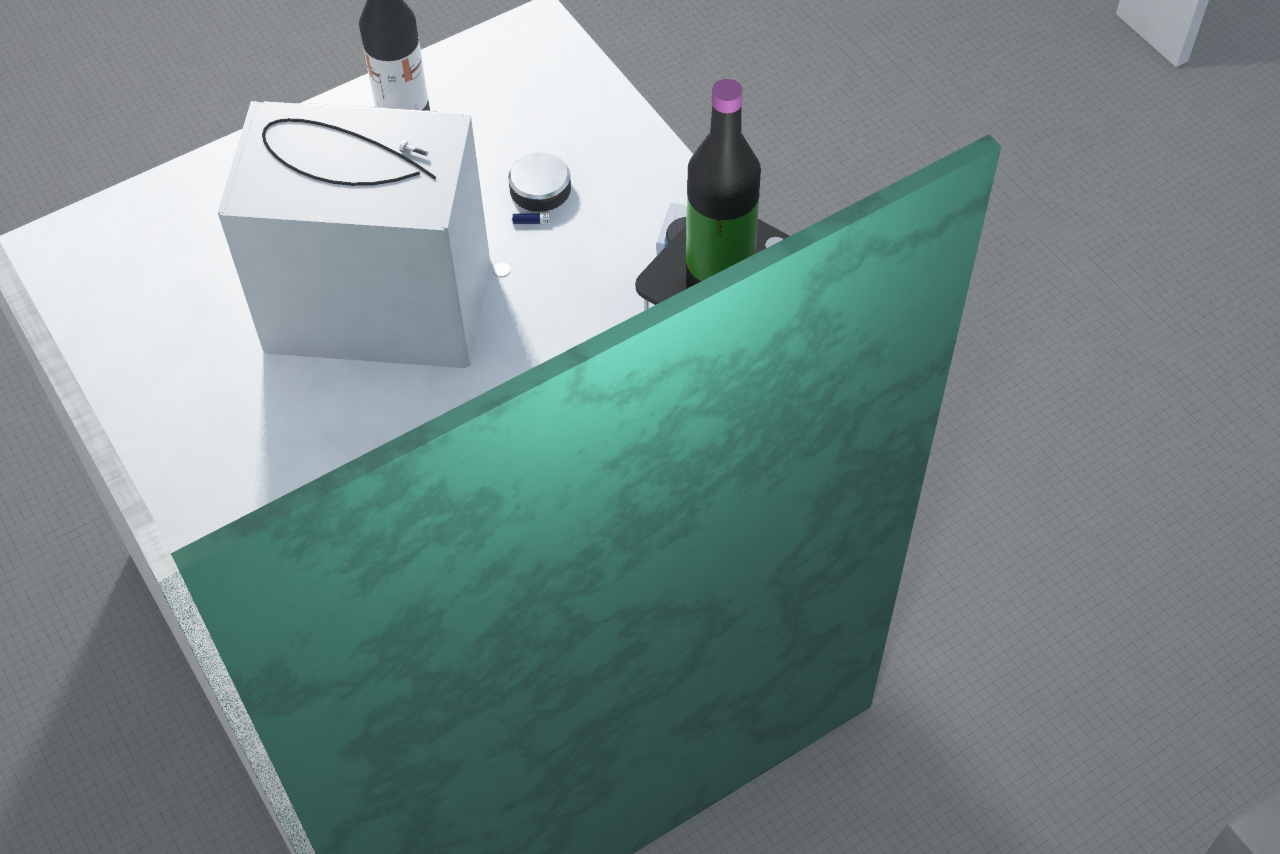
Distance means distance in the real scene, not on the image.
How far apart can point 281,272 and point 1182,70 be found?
7.636 ft

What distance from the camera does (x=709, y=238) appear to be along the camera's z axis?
1.83 meters

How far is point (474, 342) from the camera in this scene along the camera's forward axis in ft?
7.43

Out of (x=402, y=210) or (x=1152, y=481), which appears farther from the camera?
(x=1152, y=481)

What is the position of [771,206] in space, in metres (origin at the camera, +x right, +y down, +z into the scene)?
(0.266, -0.445, 3.514)

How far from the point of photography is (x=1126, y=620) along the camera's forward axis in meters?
2.99

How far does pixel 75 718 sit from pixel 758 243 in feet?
5.21

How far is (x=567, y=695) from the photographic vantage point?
2.17 metres

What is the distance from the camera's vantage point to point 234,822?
280.8 centimetres

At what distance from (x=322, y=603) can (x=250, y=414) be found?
0.59m

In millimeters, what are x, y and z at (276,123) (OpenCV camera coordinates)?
(-441, -368, 2110)

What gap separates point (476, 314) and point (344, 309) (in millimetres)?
185

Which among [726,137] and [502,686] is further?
[502,686]

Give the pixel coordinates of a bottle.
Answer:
(721, 191)

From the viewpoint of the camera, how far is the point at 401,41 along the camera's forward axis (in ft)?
7.61

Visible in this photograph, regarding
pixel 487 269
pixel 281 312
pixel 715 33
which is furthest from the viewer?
pixel 715 33

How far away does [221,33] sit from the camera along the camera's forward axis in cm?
380.9

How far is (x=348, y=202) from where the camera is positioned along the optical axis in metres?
2.04
